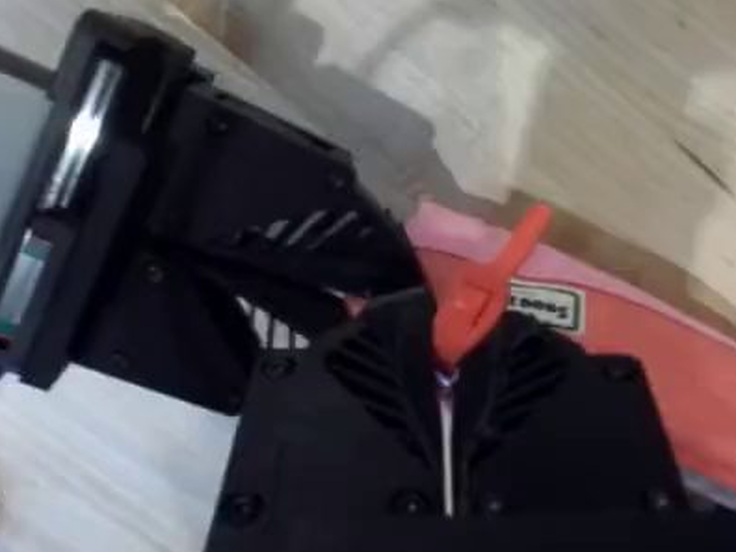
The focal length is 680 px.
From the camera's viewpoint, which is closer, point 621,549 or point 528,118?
point 621,549

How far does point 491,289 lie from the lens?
0.197m

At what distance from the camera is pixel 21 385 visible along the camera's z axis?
38.2 cm

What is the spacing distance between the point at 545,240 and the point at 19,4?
0.249m

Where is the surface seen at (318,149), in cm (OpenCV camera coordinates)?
(-1.4, -3.6, 19.7)

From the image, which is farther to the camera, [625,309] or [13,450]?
[13,450]

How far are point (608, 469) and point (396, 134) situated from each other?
7.83 inches

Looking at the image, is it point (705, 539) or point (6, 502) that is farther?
point (6, 502)

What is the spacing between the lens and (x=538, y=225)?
8.11 inches

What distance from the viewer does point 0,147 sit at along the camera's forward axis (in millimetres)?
169

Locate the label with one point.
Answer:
(541, 307)

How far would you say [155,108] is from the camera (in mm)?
178

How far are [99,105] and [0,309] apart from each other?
0.061 m

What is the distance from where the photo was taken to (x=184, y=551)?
0.397 metres

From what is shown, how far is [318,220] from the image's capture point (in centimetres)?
20.2

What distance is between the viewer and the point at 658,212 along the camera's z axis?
278 mm

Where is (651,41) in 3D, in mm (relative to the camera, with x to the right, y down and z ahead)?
(112, -93, 257)

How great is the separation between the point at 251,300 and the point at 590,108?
0.159 m
